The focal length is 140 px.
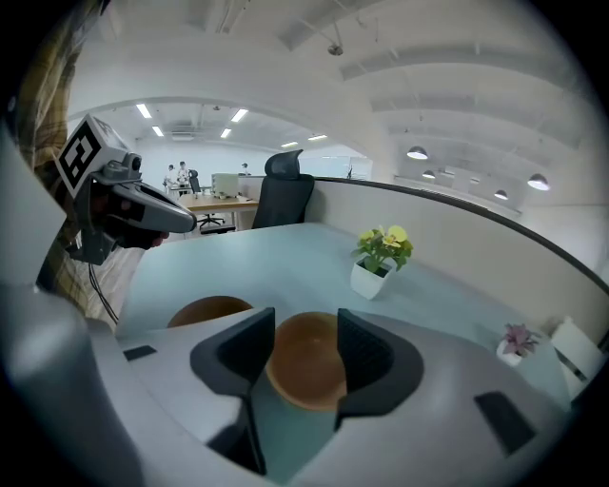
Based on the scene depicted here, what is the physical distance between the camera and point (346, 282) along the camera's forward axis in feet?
1.070

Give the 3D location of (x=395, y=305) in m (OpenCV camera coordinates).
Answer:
(0.192, 0.139, 0.261)

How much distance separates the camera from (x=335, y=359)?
0.156m

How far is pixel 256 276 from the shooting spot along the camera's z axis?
0.314 meters

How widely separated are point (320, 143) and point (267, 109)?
3.313 m

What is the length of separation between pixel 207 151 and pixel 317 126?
12.643 ft

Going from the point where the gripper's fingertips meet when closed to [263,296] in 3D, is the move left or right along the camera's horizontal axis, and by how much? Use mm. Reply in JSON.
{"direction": "left", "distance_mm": 73}

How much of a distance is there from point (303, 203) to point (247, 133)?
5.302 m

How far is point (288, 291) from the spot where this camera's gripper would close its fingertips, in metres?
0.185

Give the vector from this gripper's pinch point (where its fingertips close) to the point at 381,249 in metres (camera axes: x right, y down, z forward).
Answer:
(0.144, -0.036, 0.134)

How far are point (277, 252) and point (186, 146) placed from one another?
5.889 meters

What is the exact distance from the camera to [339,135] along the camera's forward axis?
3.162 m

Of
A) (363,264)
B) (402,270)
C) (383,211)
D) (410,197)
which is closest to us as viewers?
(363,264)

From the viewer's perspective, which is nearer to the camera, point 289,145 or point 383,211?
point 383,211

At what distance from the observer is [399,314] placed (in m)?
0.239

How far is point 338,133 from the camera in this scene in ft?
10.179

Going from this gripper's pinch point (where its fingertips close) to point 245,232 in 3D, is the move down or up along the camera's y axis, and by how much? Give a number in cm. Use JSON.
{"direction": "up", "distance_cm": 8.5}

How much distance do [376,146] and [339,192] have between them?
16.147ft

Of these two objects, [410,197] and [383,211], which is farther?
[383,211]

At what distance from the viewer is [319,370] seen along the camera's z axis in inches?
5.60

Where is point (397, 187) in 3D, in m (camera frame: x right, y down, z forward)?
(0.366, -0.209, 0.495)

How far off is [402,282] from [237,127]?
586.7cm

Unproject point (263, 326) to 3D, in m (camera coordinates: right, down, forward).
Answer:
(-0.025, 0.051, 0.076)

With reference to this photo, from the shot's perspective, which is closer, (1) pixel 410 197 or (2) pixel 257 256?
(2) pixel 257 256

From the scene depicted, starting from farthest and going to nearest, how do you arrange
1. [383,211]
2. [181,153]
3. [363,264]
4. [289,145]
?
[289,145], [181,153], [383,211], [363,264]

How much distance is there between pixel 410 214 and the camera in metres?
0.463

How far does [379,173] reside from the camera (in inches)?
187.90
